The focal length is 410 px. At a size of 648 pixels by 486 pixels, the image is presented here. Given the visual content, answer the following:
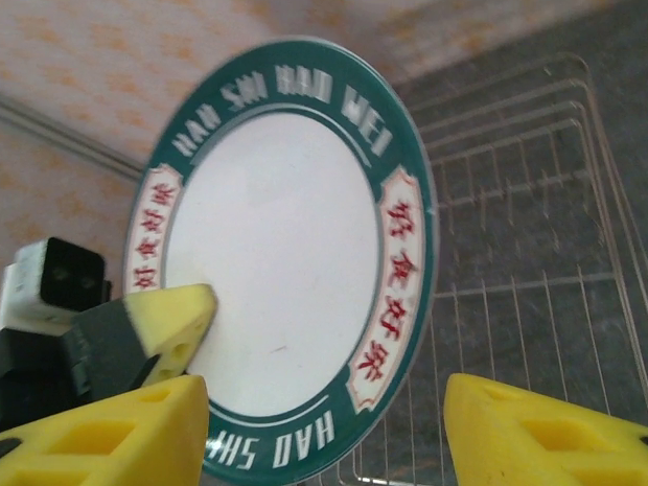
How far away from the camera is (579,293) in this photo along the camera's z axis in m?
0.40

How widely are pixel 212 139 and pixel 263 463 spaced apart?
5.84 inches

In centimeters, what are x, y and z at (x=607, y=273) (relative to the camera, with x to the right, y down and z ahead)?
(27.7, 3.0, 39.5)

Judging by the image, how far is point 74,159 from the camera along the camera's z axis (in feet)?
2.62

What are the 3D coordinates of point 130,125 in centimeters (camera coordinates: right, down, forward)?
(-36.2, -21.9, 75.8)

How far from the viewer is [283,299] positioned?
0.17 m

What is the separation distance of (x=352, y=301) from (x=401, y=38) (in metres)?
0.50

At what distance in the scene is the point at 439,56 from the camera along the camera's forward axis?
22.16 inches

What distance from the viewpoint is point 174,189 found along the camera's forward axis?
0.716 feet

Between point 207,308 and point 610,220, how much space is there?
40.9 cm

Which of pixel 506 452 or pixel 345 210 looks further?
pixel 345 210

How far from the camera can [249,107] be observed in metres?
0.19

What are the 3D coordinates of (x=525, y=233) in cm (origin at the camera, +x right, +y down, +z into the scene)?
(22.2, -1.0, 44.9)

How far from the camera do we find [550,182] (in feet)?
1.47

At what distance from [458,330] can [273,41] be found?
0.38 m

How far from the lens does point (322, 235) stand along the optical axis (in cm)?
16.3

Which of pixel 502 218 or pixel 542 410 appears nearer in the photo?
pixel 542 410

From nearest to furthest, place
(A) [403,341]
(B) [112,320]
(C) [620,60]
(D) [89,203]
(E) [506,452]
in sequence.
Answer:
(E) [506,452]
(A) [403,341]
(B) [112,320]
(C) [620,60]
(D) [89,203]

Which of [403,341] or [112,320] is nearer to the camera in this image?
[403,341]

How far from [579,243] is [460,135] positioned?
0.20 m

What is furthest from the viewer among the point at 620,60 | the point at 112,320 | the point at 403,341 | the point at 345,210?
the point at 620,60

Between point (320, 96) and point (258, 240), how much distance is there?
0.07m

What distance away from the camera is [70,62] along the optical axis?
61.0 cm
